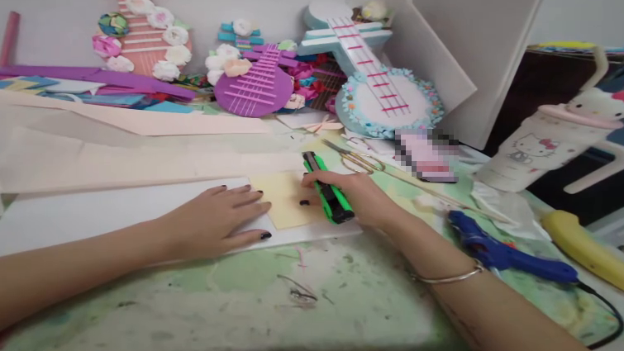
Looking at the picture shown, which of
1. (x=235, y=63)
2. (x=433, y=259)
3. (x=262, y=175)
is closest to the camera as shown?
(x=433, y=259)

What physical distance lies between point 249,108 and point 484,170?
52.4 centimetres

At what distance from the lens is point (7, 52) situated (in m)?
0.532

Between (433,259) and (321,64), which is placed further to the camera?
(321,64)

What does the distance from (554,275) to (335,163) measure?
0.320 metres

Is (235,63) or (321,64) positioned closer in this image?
(235,63)

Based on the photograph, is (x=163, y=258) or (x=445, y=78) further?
(x=445, y=78)

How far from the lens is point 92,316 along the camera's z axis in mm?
207

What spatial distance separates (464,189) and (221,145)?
0.453m

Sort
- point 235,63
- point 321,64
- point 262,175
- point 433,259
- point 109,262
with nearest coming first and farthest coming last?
point 109,262
point 433,259
point 262,175
point 235,63
point 321,64

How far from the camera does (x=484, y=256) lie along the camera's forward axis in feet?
1.221

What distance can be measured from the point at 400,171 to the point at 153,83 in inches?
25.82

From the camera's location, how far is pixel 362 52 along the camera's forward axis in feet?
2.085

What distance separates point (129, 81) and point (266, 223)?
1.991 ft

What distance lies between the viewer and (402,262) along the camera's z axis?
0.352m

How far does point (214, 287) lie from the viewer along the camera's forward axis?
258 millimetres

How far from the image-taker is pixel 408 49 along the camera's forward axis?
2.298ft

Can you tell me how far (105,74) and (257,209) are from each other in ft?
2.150

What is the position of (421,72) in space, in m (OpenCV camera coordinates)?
(0.276, -0.353, 0.688)

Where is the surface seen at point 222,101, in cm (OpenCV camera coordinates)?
(-22.4, -24.8, 60.0)

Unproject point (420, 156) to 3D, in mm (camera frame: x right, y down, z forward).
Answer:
(213, -56, 575)

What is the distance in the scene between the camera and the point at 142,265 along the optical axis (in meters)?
0.224

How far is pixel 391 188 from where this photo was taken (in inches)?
19.20
